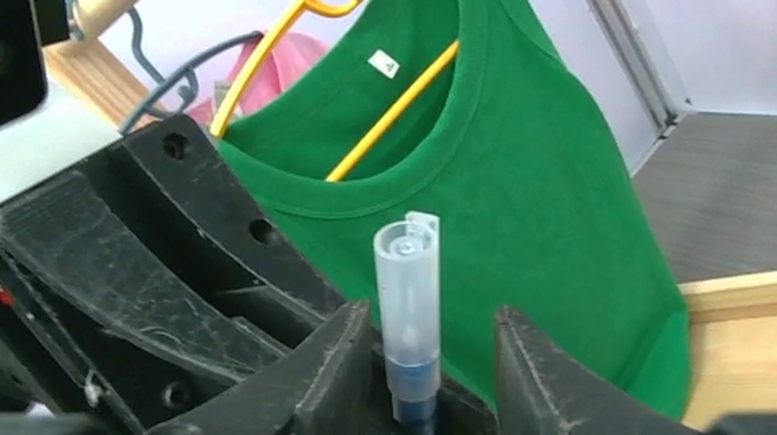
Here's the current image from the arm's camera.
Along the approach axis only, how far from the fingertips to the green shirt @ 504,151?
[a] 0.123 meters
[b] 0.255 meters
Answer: [b]
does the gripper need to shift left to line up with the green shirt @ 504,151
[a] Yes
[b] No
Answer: [b]
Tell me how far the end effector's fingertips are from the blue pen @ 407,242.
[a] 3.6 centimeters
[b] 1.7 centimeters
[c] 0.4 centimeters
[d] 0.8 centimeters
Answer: [a]
